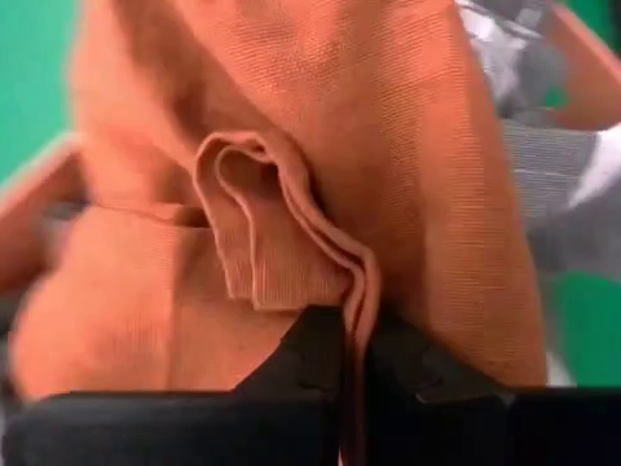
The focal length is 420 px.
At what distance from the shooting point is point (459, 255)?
0.080 m

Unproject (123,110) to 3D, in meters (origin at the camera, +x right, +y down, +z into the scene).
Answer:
(-0.053, -0.035, 0.118)

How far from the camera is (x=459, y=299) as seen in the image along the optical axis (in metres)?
0.080

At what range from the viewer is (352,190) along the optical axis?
0.297 feet

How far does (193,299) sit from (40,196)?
0.092m

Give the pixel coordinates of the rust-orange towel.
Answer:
(311,194)

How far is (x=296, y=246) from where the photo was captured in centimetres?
9.1

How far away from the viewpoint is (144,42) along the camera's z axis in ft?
0.367

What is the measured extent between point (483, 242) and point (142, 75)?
0.095 m

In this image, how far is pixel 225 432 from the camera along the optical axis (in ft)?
0.115

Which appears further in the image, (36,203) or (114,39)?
(36,203)

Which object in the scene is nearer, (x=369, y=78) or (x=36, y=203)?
(x=369, y=78)

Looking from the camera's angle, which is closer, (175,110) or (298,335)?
(298,335)

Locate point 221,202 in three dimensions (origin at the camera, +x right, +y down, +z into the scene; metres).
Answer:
(-0.021, -0.007, 0.097)

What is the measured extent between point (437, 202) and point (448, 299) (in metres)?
0.019

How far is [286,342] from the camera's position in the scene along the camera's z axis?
0.242ft

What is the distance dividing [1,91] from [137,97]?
8.74 inches

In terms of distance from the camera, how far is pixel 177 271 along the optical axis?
0.105 metres
